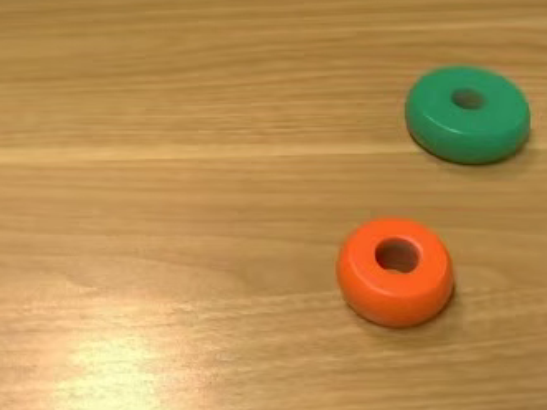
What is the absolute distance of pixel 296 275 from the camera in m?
0.262

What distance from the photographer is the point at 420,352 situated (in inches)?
9.39

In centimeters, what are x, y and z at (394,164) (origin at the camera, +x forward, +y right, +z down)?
(30.5, 5.6, -1.9)

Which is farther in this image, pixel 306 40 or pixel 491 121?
pixel 306 40

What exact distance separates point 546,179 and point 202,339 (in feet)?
0.562

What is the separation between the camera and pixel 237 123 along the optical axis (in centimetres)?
32.7

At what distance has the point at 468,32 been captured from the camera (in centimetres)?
38.1

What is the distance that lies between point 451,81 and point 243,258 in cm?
13.9

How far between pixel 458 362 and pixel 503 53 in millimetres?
203

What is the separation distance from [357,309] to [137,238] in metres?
0.098

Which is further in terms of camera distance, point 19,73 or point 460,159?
point 19,73

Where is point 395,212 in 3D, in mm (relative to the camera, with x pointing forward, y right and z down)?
(284, 53, 3)

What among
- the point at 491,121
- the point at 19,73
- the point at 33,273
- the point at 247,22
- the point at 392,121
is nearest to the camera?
the point at 33,273

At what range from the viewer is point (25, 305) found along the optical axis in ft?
0.831

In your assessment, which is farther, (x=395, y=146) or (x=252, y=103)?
(x=252, y=103)

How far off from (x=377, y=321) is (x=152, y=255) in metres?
0.095

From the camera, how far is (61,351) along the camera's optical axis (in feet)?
0.786

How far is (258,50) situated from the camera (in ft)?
1.213

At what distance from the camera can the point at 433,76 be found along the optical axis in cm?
32.0

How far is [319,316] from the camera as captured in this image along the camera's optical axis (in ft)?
0.817

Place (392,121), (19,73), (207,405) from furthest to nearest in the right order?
(19,73), (392,121), (207,405)

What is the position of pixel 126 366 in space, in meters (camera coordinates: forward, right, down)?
(0.235, -0.053, 0.057)

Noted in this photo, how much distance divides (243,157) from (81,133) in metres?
0.085
